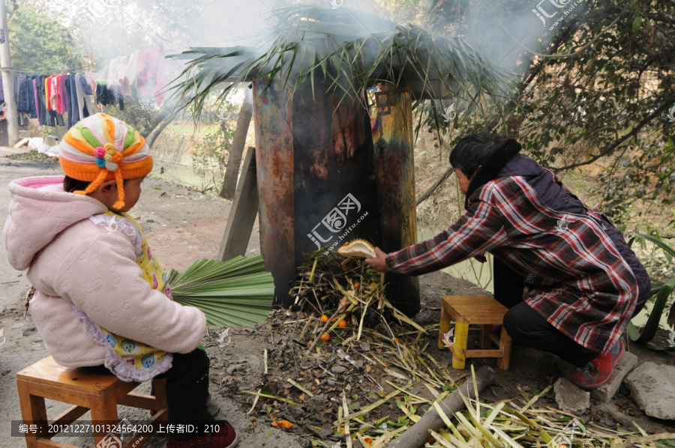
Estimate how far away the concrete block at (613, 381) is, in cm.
277.0
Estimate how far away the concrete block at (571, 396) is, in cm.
261.7
